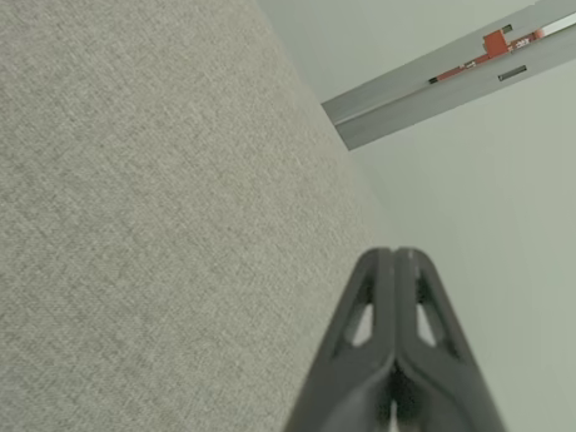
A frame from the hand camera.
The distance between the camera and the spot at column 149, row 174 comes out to 25.8 cm.
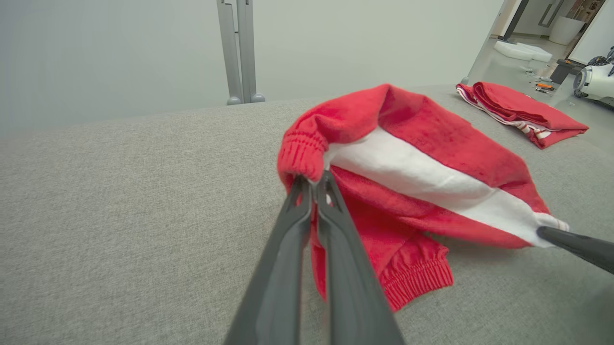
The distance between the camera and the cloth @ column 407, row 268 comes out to 16.6 cm.
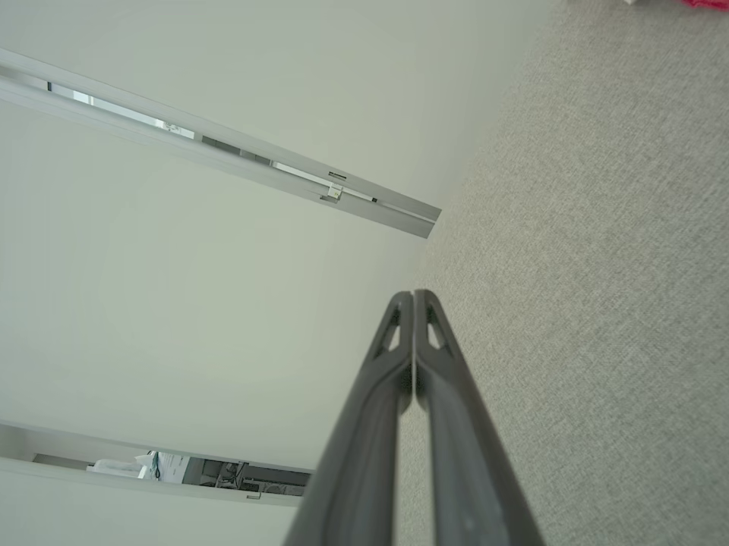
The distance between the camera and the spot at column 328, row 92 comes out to 68.0 cm.
